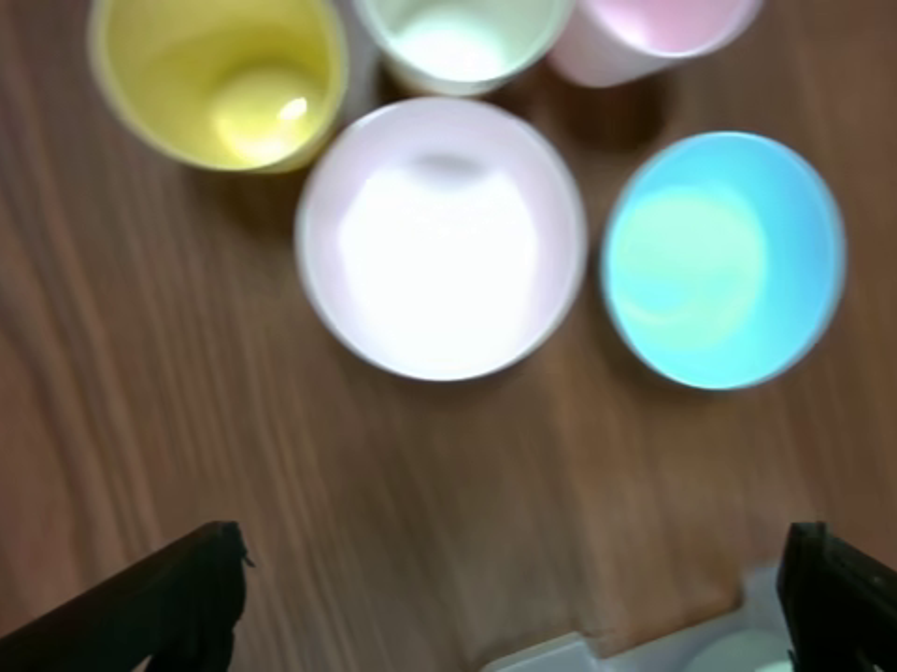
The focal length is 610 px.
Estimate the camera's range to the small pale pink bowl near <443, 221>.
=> 30.1 centimetres.
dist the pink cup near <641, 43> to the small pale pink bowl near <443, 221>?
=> 12.3 centimetres.
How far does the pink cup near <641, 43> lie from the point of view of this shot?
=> 23.0 centimetres.
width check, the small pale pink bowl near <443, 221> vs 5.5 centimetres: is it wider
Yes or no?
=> Yes.
